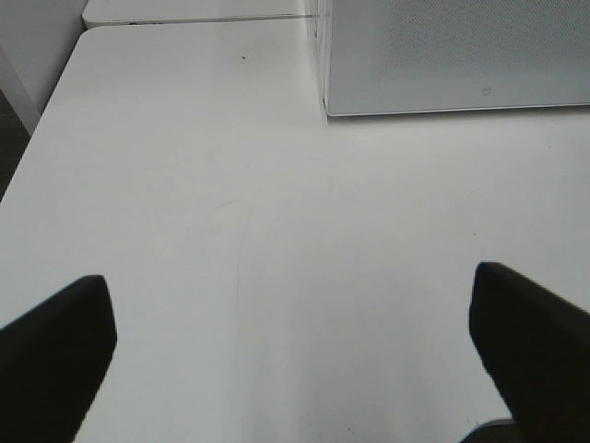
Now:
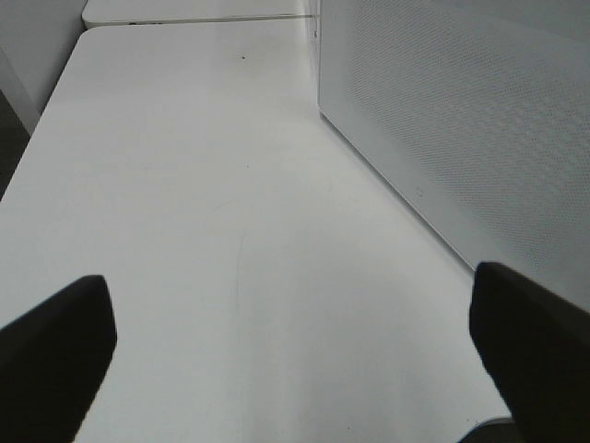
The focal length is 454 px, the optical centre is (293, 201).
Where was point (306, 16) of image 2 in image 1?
[306, 16]
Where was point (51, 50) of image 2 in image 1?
[51, 50]
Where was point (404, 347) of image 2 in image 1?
[405, 348]
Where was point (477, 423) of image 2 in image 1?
[477, 424]
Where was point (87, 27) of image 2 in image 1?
[87, 27]
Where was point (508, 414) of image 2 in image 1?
[508, 415]
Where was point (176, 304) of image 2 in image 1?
[176, 304]
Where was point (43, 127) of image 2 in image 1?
[43, 127]
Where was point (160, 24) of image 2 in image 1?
[161, 24]
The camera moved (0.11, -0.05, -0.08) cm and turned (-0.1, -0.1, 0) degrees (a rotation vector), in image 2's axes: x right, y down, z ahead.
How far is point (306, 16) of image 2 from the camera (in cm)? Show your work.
Match in image 1: (306, 16)
Lens distortion: small
Corrected for the turn = (306, 16) rotated by (0.1, 0.1, 0) degrees = (307, 15)
Parallax in x = 307 - 306 = 1 px, too small to triangulate
Depth ≈ 70.2 cm
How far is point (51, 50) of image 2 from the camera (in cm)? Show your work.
Match in image 1: (51, 50)
Lens distortion: small
Corrected for the turn = (51, 50) rotated by (0.1, 0.1, 0) degrees = (52, 49)
Parallax in x = 52 - 51 = 1 px, too small to triangulate
Depth ≈ 61.4 cm
